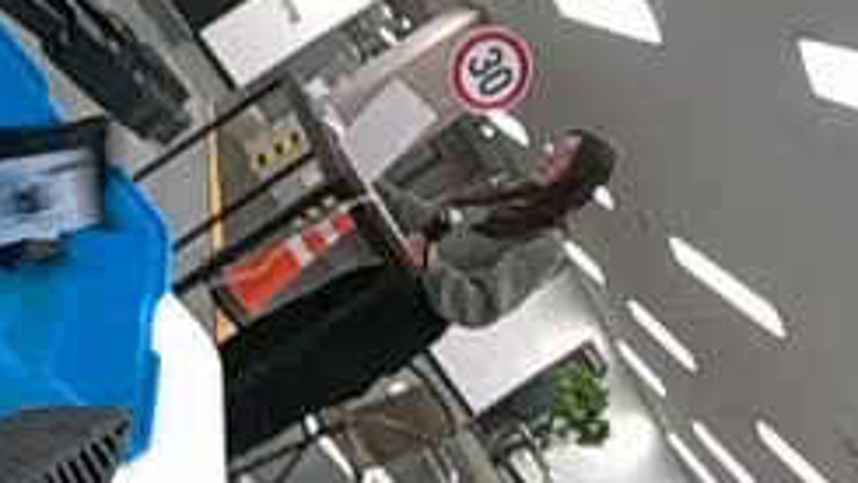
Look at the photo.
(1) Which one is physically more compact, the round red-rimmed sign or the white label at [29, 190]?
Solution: white label
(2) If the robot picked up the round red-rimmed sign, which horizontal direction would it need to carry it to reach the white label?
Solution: left
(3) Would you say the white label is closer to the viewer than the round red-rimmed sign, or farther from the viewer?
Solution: closer
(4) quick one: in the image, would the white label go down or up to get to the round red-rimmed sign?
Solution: up
